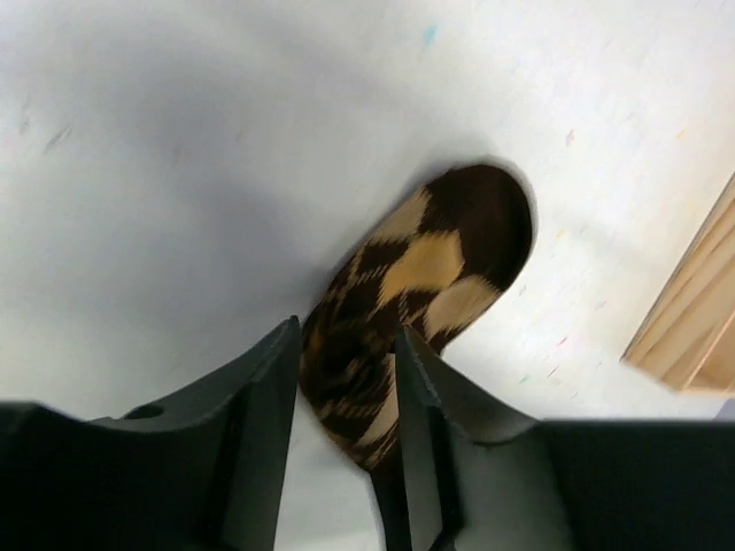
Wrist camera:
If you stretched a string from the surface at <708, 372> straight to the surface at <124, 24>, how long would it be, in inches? It's about 20.1 inches.
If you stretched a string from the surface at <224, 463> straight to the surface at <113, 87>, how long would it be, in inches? It's about 4.3 inches.
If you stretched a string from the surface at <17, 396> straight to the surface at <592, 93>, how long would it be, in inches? It's about 10.8 inches.
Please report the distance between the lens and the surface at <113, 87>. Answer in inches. Somewhere near 4.9 inches.
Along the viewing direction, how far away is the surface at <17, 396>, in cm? The depth is 14.7 centimeters.
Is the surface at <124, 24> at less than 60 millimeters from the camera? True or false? False
